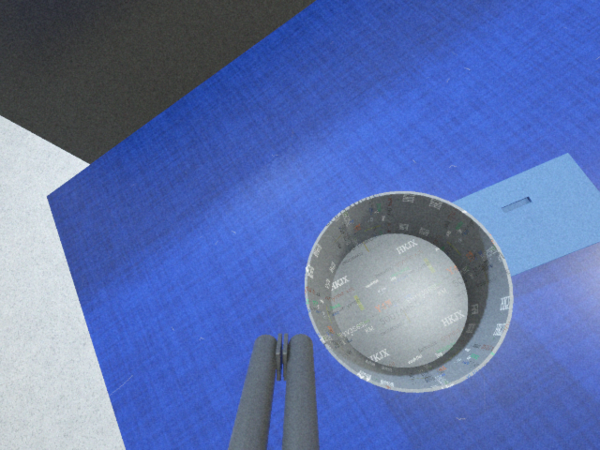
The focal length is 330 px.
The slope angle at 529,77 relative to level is 0 degrees.
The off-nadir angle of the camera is 22 degrees.
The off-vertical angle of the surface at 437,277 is 90 degrees.
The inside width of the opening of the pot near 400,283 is 11.4 centimetres.
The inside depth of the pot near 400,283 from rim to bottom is 9.7 centimetres.
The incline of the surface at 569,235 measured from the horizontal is 0 degrees.
